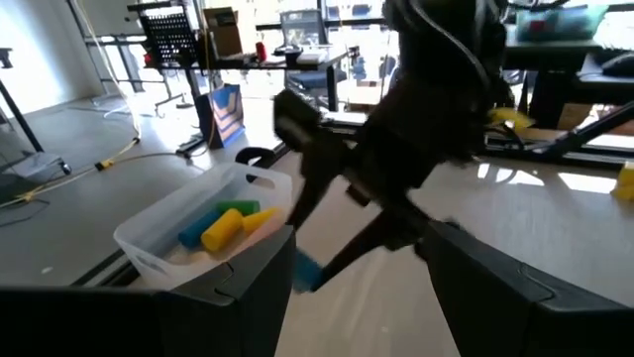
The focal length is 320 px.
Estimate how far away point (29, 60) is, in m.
3.871
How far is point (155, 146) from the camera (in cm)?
306.1
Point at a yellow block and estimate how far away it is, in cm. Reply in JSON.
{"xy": [223, 229], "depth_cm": 42.7}
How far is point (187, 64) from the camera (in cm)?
234.4
